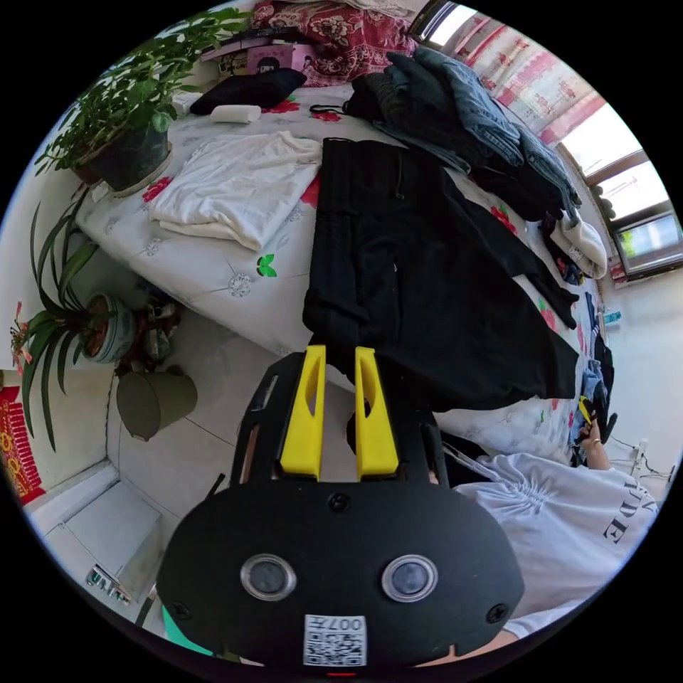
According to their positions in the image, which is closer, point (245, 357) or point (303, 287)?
point (303, 287)

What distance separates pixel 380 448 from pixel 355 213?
32.2cm

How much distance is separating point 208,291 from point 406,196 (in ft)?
1.199

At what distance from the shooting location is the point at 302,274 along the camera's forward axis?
0.870 ft

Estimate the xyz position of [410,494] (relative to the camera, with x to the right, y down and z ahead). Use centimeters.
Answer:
(1.9, 4.3, 4.7)

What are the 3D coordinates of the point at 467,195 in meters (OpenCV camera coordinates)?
(0.333, -0.411, 0.389)

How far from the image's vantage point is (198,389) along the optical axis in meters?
0.897

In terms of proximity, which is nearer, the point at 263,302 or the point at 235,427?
the point at 263,302

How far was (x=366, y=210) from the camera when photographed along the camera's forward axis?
0.278 metres

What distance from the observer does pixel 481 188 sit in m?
0.417

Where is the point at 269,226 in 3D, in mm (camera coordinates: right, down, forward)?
(-107, -170, 243)

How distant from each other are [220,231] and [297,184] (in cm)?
14.3

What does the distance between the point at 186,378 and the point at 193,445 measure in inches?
15.18

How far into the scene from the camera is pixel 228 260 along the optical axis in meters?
0.242

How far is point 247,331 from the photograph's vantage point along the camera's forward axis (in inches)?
10.49

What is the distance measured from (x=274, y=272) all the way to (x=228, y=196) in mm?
165

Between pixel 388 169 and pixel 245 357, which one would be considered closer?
pixel 388 169

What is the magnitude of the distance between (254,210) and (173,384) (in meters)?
0.909

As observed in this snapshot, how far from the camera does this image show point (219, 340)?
0.945m

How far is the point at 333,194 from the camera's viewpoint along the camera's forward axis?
0.882 ft

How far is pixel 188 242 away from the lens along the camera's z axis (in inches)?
8.95
